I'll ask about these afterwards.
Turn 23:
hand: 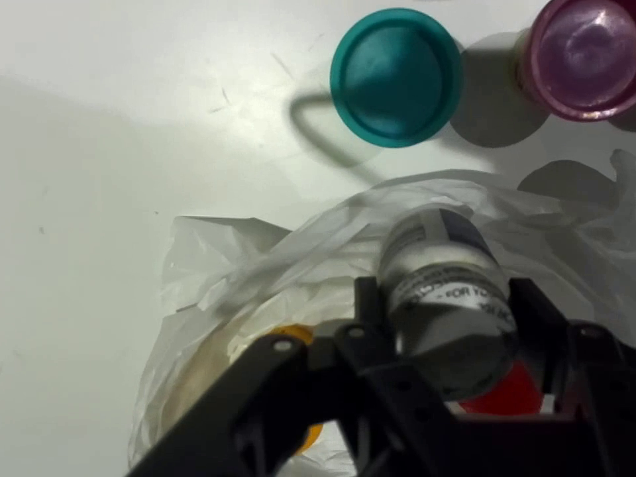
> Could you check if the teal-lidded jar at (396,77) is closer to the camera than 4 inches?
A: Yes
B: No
B
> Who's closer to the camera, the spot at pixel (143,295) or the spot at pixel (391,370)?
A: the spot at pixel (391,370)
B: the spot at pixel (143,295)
A
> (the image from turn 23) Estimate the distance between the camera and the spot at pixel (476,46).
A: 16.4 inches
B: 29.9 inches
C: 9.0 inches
C
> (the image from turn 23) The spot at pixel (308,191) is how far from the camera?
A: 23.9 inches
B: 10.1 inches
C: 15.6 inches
B
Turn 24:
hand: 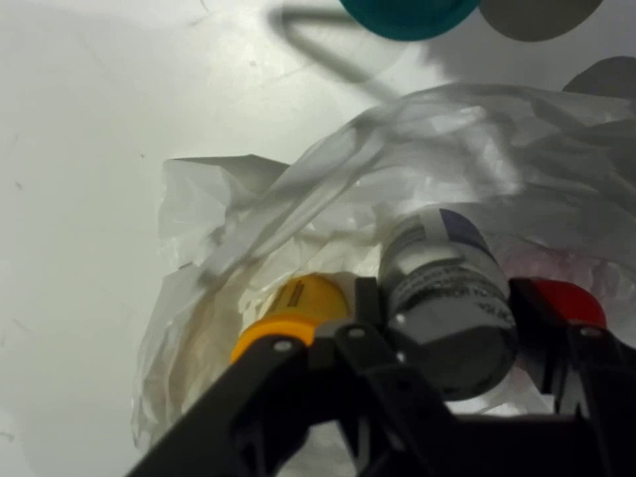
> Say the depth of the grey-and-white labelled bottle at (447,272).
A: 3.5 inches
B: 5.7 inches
B
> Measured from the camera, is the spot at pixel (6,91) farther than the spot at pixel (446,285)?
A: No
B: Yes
B
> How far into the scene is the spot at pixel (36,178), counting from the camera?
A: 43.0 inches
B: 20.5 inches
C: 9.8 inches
C
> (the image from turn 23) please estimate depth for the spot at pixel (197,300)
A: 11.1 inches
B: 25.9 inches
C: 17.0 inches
A
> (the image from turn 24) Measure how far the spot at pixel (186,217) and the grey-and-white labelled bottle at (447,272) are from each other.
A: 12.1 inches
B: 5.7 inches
B
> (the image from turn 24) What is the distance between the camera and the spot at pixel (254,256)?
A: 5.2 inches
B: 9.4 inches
B
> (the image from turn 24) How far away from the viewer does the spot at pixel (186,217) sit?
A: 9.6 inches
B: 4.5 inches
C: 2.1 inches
A
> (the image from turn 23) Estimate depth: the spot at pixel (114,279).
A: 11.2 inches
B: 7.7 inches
A
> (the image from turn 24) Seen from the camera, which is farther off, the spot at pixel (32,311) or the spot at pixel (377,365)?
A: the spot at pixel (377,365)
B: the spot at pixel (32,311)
B
